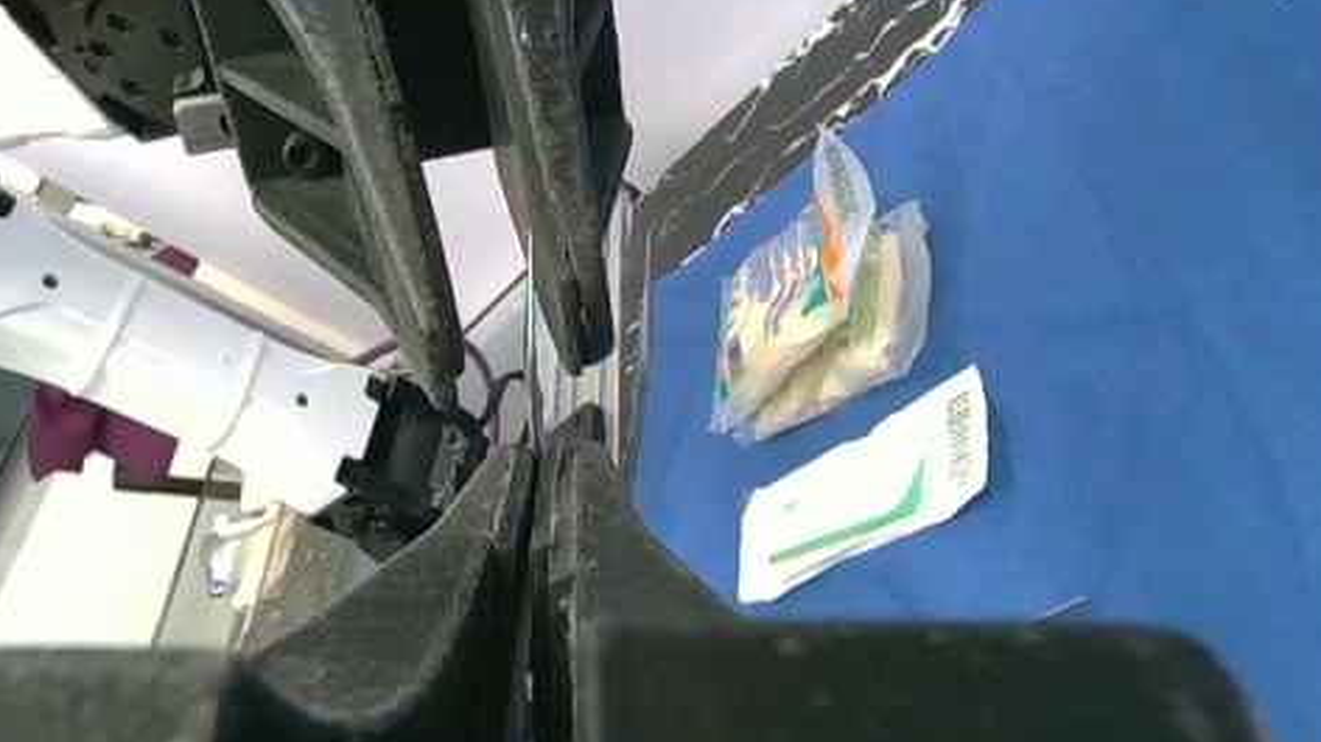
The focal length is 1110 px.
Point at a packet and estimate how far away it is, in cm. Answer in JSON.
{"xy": [787, 295], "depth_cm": 46.7}
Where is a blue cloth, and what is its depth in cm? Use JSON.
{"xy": [1199, 155], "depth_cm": 38.2}
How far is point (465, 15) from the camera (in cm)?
18.8
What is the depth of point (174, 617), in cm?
102.6
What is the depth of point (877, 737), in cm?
3.1
